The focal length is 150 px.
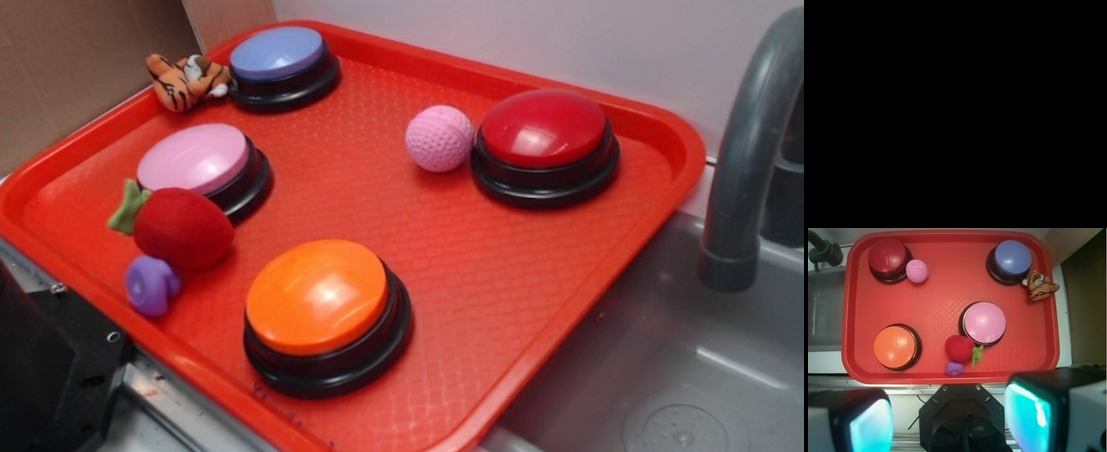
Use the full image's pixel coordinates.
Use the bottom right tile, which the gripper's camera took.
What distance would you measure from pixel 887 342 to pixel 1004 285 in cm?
24.5

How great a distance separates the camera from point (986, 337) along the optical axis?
0.26 meters

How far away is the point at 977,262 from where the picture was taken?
30.3 cm

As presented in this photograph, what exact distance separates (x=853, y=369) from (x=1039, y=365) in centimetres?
35.2

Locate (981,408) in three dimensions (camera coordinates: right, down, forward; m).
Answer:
(0.050, 0.106, 0.243)

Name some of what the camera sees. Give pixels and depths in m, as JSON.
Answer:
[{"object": "pink button", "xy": [985, 323], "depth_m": 0.261}, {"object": "tray", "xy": [854, 298], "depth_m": 0.290}, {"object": "plush strawberry", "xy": [961, 348], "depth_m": 0.253}, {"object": "red button", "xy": [888, 258], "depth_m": 0.266}, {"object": "pink ball", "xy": [916, 271], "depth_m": 0.261}]

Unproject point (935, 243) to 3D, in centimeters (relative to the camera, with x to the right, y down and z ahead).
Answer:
(-2.9, -19.9, 30.3)

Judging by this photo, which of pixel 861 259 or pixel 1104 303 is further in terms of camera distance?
pixel 861 259

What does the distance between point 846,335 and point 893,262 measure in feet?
0.52

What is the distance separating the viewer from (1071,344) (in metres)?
0.30

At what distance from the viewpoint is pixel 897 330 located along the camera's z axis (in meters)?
0.26

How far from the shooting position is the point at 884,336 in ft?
0.85

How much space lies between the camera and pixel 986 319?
0.26 m

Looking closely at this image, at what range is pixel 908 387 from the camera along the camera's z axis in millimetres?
286

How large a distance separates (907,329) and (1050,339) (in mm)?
271

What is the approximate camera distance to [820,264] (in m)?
0.30

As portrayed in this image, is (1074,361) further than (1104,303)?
Yes
